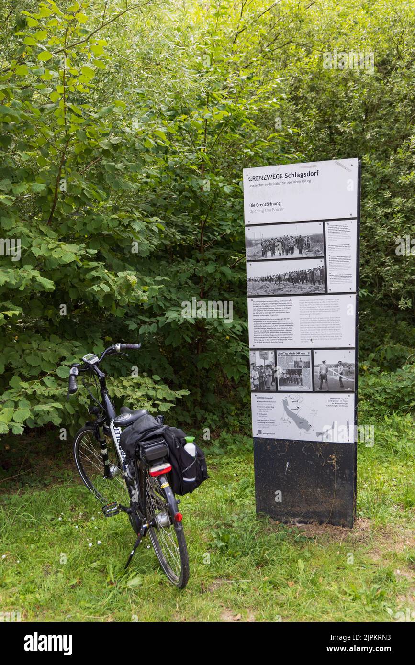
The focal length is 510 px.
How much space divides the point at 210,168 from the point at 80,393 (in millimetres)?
3033

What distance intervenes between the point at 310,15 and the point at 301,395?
7.88 meters

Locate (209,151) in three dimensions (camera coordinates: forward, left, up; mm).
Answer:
(5684, -21, 2009)

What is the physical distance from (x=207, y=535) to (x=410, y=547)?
1.45 m

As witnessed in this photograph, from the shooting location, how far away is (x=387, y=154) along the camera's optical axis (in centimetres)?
834

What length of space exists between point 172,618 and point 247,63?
665 cm

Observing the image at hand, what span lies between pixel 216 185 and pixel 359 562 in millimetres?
3802

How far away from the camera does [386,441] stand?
5.84 m

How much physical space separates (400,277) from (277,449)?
5.02m

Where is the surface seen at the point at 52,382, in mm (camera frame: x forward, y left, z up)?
(4039, 1225, -399)

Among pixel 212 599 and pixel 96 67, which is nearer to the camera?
pixel 212 599

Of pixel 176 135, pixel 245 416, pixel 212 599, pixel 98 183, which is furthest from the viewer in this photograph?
pixel 245 416

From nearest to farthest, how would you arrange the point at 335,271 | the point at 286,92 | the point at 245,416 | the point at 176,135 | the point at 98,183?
the point at 335,271, the point at 98,183, the point at 176,135, the point at 245,416, the point at 286,92

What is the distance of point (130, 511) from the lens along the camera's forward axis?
353 centimetres

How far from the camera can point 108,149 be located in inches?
158

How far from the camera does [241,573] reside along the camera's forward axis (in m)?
3.36

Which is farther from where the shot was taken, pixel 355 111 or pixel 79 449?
pixel 355 111

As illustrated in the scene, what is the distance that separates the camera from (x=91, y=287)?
4.20m

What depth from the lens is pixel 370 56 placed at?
821cm

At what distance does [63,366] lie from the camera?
13.6 ft

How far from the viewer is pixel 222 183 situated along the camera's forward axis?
527 centimetres

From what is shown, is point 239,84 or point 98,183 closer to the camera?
point 98,183

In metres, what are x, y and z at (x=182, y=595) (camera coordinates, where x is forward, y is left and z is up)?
(3.09, 0.15, -1.59)
